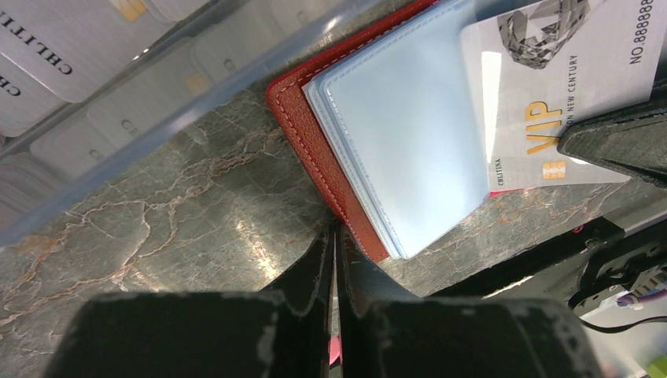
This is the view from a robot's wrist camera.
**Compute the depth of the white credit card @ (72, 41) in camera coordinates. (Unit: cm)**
7.3

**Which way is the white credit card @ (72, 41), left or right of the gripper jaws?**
left

